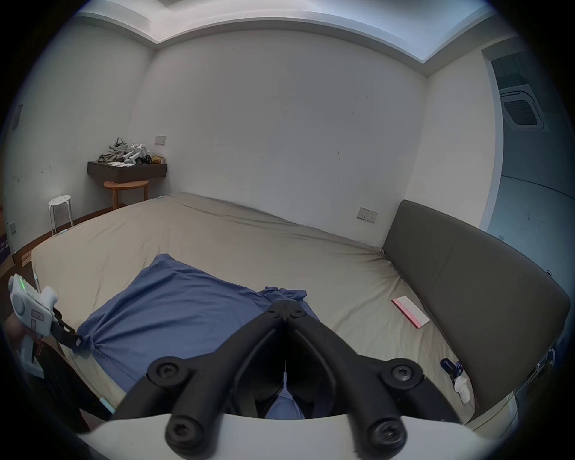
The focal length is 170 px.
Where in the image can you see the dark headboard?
(480, 280)

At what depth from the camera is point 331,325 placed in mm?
510

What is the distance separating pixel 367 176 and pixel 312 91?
84.3 cm

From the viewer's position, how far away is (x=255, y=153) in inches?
51.43

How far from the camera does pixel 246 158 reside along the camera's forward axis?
52.23 inches

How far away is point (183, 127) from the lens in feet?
4.177

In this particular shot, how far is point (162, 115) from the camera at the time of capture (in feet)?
4.029

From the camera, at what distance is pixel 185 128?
127.5cm

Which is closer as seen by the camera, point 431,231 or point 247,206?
point 431,231

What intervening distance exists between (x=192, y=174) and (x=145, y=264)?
3.925ft

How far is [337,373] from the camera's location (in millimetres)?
46

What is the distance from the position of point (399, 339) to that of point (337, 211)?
42.49 inches

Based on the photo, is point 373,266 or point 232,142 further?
point 232,142

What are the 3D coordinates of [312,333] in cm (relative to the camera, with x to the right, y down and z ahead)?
(1.2, 5.0, 7.2)

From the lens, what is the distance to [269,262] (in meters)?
0.791

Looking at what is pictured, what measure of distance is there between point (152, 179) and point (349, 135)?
2.066 m

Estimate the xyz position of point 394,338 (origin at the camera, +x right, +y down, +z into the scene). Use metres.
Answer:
(0.409, 0.415, 0.477)

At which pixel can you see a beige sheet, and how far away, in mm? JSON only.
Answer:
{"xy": [236, 236], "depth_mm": 936}

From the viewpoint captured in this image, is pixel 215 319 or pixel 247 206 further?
pixel 247 206
